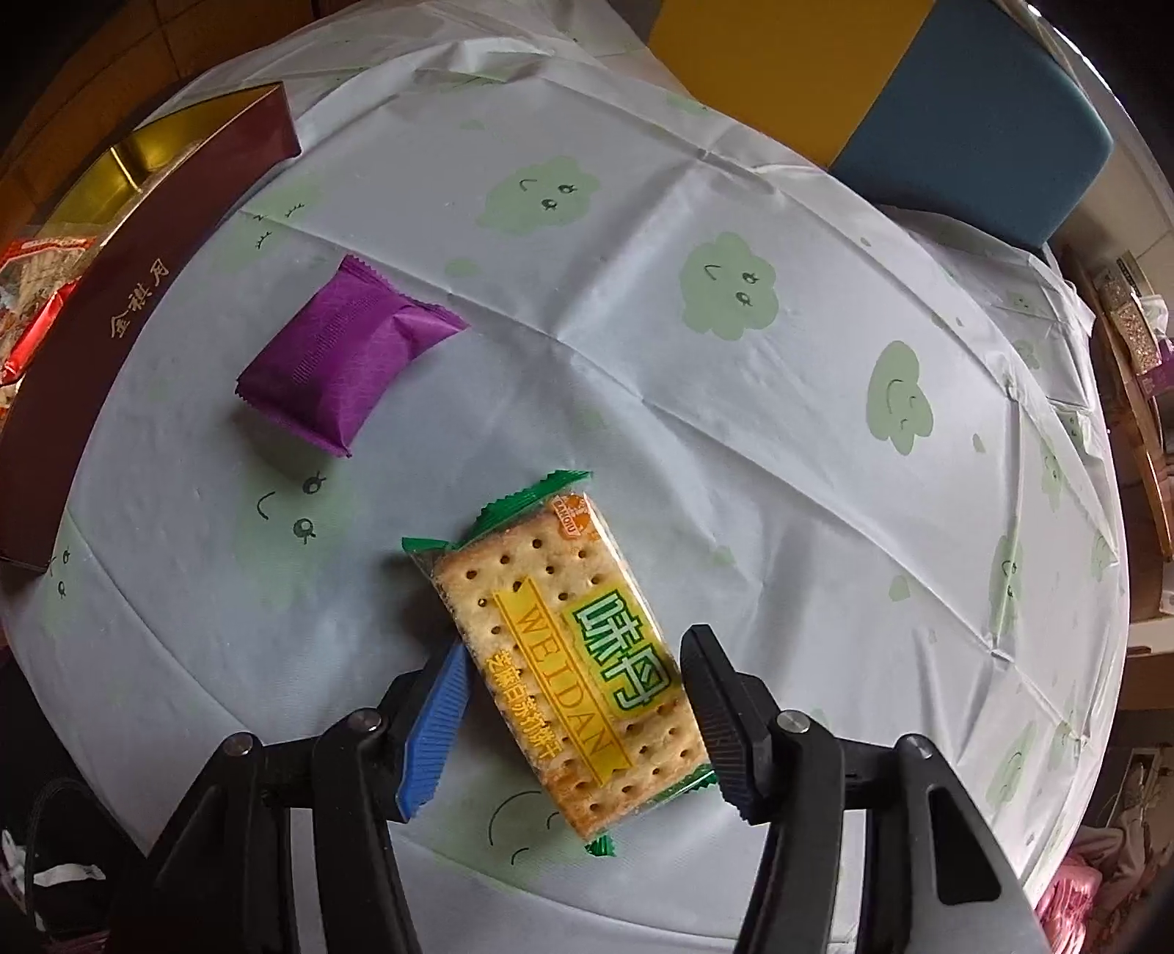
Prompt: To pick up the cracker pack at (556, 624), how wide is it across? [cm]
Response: 4.7

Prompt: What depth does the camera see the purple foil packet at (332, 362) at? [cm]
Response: 11.0

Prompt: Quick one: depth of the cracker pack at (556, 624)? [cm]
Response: 11.3

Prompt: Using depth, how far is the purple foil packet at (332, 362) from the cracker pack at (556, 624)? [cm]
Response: 9.6

